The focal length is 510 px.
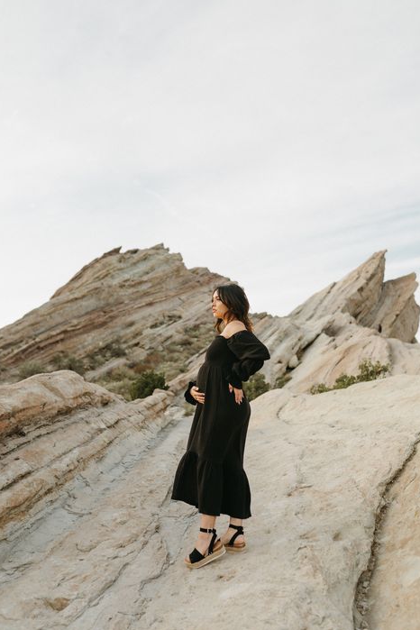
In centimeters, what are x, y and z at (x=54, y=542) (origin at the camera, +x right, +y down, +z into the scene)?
(-159, 233, 519)

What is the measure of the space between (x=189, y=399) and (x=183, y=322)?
125 ft

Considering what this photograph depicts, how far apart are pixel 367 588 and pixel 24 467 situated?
3.93m

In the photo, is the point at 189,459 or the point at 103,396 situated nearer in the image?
the point at 189,459

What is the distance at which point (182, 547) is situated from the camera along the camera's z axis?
16.3ft

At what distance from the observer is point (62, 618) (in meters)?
3.78

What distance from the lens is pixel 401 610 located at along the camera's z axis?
11.1 feet

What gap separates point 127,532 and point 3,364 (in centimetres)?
3449

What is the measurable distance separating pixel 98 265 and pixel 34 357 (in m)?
12.8

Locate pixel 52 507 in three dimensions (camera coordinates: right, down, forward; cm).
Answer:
(-184, 225, 591)

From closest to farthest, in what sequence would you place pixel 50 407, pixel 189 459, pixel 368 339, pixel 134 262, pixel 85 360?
pixel 189 459
pixel 50 407
pixel 368 339
pixel 85 360
pixel 134 262

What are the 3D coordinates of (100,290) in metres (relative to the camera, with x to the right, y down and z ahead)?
(-9.39, -2.08, 43.37)

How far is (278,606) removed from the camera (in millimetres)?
3360

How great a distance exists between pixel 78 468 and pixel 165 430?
240 inches

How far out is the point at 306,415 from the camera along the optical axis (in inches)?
416

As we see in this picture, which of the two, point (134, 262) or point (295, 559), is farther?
point (134, 262)

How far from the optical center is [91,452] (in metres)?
7.48

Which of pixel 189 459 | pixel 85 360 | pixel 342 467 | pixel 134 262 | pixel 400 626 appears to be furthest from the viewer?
pixel 134 262

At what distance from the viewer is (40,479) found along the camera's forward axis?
230 inches

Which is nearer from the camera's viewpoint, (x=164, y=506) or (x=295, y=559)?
(x=295, y=559)

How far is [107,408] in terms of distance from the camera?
32.8 ft

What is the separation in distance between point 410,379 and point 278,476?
501cm

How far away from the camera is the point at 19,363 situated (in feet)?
123
